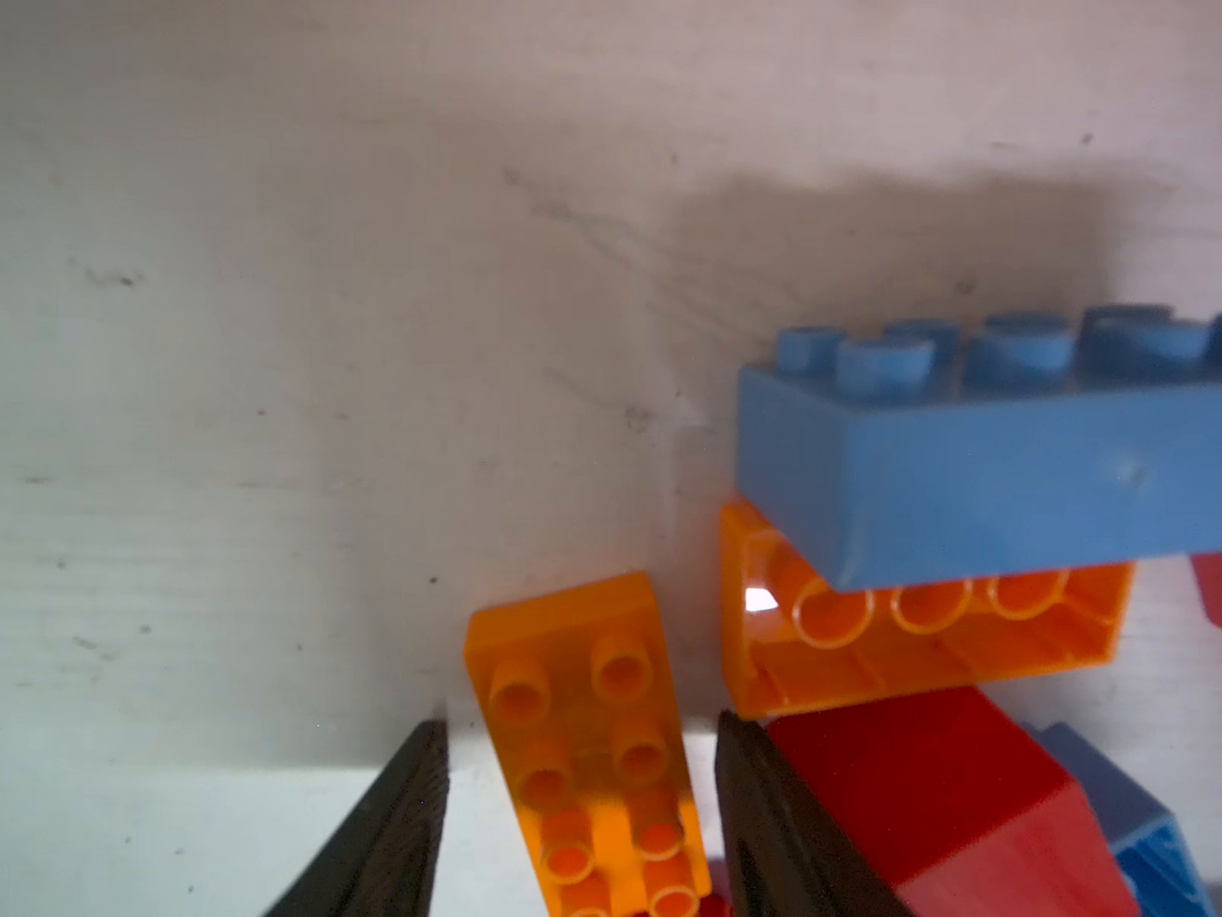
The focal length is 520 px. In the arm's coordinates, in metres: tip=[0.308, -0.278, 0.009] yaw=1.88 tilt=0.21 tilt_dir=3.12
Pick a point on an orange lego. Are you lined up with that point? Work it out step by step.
Orange lego: at (838, 657)
Going straight down, the gripper lands at: (584, 750)
Offset right in the picture ≈ 0.042 m
Offset up in the picture ≈ 0.020 m
Picture right, in the arm's axes = (cos(yaw), sin(yaw)) = (cos(1.88), sin(1.88)) = (-0.304, 0.953)
Picture up, in the arm's axes = (-sin(yaw), cos(yaw)) = (-0.953, -0.304)
Move = offset right × picture right + offset up × picture up = 0.042 × (-0.304, 0.953) + 0.020 × (-0.953, -0.304) = (-0.032, 0.034) m
New position = tip + move = (0.308, -0.278) + (-0.032, 0.034) = (0.276, -0.244) m
Length of the move = √((-0.032)² + 0.034²) = 0.047 m
Lined up (within 0.02 m)? 0.047 ≥ 0.02, so no
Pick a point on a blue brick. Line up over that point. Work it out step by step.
Blue brick: at (1037, 447)
Going straight down, the gripper lands at: (584, 750)
Offset right in the picture ≈ 0.046 m
Offset up in the picture ≈ 0.061 m
Picture right, in the arm's axes = (cos(yaw), sin(yaw)) = (cos(1.88), sin(1.88)) = (-0.304, 0.953)
Picture up, in the arm's axes = (-sin(yaw), cos(yaw)) = (-0.953, -0.304)
Move = offset right × picture right + offset up × picture up = 0.046 × (-0.304, 0.953) + 0.061 × (-0.953, -0.304) = (-0.072, 0.025) m
New position = tip + move = (0.308, -0.278) + (-0.072, 0.025) = (0.236, -0.253) m
Length of the move = √((-0.072)² + 0.025²) = 0.076 m
Lined up already (within 0.02 m)? 0.076 ≥ 0.02, so no
